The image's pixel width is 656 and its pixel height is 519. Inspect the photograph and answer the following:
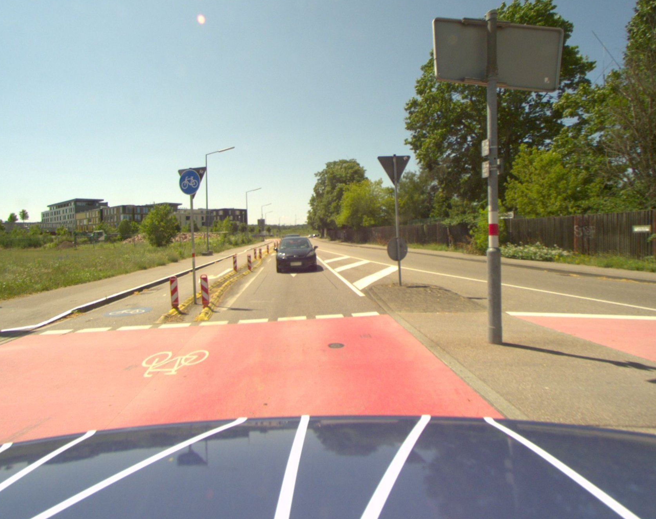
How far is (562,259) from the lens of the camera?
629 inches

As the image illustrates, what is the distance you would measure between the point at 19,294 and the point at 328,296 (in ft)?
28.7

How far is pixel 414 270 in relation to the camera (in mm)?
15278

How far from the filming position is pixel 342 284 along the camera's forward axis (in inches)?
435

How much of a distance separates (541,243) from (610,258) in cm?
398

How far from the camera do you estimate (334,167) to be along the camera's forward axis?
6192 cm

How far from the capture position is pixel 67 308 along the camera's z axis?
8.50m

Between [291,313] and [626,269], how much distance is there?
12.3 metres

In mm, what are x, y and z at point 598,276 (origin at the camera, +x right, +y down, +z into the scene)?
(8648, 511, 12099)

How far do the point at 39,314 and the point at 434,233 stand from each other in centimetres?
2527

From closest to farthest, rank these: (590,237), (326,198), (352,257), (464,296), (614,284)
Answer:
(464,296)
(614,284)
(590,237)
(352,257)
(326,198)

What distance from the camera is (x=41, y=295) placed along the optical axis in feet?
33.0

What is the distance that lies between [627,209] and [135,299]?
1789 centimetres

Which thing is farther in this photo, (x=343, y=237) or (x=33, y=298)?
(x=343, y=237)

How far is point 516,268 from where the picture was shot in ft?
51.8

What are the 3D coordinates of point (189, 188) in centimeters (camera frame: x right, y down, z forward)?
(-326, -166, 804)

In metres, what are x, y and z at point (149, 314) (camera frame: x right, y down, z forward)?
(-4.07, 1.23, 7.95)

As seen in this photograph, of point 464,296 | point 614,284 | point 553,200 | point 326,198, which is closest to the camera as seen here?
point 464,296

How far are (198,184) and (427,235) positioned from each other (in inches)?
948

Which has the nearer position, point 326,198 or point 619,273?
point 619,273

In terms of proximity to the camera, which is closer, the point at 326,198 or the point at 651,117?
the point at 651,117

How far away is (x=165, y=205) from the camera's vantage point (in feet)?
126

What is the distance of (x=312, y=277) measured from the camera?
43.6 feet
